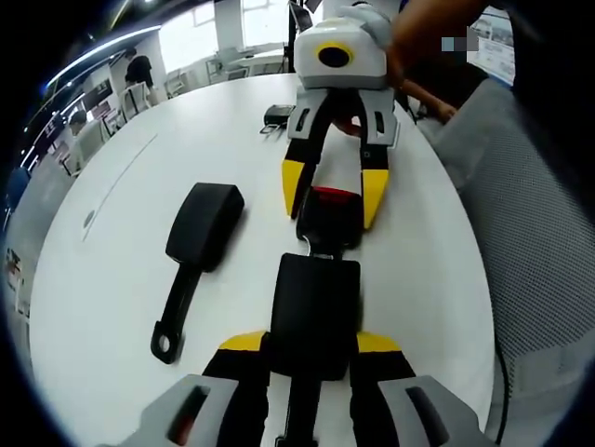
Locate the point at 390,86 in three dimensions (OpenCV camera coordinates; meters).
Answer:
(0.079, -0.142, 0.130)

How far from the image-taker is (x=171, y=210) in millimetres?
181

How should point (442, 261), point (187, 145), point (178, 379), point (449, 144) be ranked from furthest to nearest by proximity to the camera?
point (187, 145), point (449, 144), point (442, 261), point (178, 379)

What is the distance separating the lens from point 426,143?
0.251 m

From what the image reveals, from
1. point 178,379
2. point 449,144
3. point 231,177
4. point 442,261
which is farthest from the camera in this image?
point 449,144

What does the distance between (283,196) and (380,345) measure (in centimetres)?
15.0

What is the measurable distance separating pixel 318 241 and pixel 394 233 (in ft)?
0.238

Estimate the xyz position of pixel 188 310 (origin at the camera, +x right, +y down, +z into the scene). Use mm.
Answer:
(-93, 56, 127)

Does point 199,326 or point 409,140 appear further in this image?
point 409,140

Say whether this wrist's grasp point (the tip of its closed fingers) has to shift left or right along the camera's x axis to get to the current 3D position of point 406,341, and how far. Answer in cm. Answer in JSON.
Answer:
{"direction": "right", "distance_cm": 6.9}

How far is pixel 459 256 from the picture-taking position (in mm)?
148

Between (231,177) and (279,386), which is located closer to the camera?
(279,386)

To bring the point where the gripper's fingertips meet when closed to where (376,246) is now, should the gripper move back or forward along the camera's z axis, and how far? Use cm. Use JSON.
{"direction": "forward", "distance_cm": 4.0}

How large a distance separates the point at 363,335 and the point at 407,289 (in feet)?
0.215

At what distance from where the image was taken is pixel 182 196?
0.191 meters

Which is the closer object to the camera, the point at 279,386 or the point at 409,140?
the point at 279,386

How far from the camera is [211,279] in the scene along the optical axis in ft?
0.464

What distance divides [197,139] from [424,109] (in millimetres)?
990

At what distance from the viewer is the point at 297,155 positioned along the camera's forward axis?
0.158 meters

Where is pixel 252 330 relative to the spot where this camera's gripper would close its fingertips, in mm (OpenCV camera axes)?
(-41, 5, 7)

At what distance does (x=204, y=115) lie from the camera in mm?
326

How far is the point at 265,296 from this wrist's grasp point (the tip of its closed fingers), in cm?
4.2

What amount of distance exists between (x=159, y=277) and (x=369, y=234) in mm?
193

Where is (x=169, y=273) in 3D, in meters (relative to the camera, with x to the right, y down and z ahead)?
(-0.122, 0.031, 0.143)

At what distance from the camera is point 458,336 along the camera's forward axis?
110 millimetres

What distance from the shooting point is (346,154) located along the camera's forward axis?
0.729 feet
